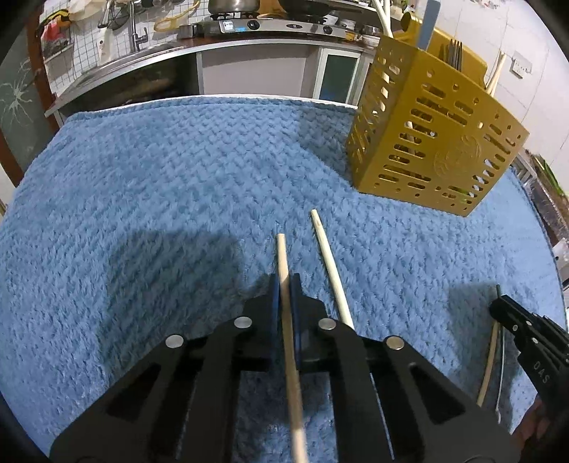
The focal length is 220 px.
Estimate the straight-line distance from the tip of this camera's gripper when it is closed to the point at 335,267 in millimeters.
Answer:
33

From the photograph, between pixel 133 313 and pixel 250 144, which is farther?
pixel 250 144

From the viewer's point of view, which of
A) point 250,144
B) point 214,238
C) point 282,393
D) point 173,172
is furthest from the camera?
point 250,144

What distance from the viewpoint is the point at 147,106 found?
232 millimetres

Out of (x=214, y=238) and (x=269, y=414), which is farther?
(x=214, y=238)

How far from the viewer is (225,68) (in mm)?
700

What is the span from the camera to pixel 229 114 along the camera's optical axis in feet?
0.753

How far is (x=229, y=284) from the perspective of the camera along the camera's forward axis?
12.3cm

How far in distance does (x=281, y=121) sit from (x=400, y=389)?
251 millimetres

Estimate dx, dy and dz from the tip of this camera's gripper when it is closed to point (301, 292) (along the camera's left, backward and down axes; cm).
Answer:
(-0.8, 2.8, -0.3)

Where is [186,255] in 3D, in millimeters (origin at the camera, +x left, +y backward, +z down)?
(62, -129, 18)

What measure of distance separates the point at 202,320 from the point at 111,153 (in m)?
0.208

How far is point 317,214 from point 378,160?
6.4 cm

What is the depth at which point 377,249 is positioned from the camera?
0.148 metres

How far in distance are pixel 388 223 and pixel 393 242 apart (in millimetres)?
19

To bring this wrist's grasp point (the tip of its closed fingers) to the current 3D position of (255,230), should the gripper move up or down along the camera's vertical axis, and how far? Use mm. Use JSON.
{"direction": "up", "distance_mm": 32}

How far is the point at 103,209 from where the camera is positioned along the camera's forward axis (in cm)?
13.8

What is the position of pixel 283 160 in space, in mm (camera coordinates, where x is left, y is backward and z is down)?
(1, -189, -58)

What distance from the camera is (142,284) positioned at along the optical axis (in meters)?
0.114

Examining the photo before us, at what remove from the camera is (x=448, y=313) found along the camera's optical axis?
123mm

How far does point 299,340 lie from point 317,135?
8.09 inches

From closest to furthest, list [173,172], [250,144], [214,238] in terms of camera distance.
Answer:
[214,238]
[173,172]
[250,144]

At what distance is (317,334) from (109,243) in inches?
6.02

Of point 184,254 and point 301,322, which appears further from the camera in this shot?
point 184,254

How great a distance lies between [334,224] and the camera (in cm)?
15.7

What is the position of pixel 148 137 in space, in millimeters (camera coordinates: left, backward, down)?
(151, -194, -99)

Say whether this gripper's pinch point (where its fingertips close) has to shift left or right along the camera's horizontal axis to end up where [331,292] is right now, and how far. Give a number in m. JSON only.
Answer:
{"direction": "right", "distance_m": 0.029}
